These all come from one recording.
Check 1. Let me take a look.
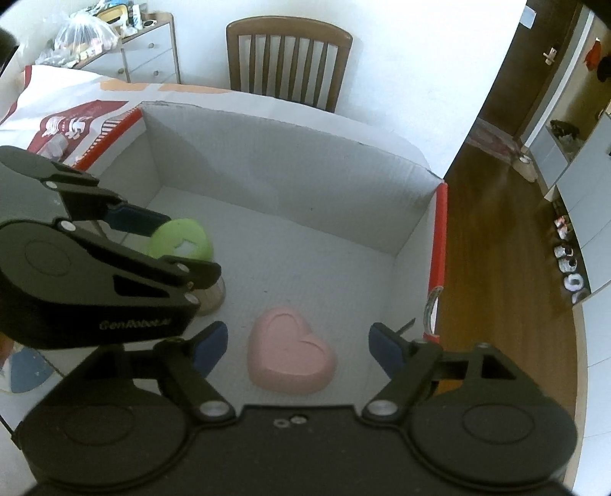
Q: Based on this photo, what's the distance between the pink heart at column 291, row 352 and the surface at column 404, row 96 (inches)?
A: about 41.5 inches
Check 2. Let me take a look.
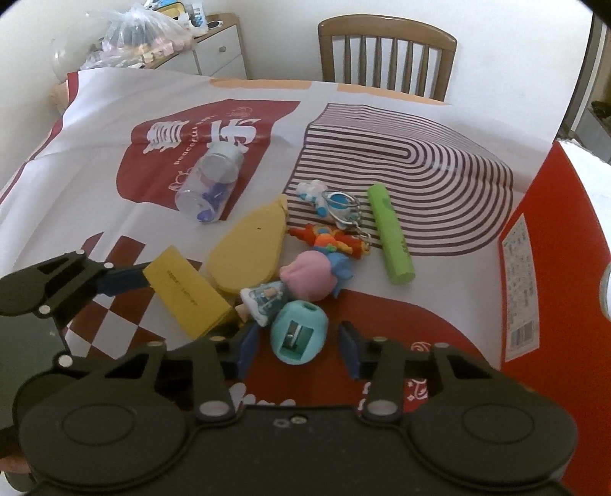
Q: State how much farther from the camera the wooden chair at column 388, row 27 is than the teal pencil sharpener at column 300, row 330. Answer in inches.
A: about 19.7 inches
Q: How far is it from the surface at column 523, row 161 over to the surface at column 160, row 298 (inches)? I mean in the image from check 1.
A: about 103.2 inches
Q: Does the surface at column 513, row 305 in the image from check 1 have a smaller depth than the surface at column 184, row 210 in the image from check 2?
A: no
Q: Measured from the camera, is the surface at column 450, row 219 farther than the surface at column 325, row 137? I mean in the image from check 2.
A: no
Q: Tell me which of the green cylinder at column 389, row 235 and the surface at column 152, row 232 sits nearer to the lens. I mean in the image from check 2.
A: the green cylinder at column 389, row 235
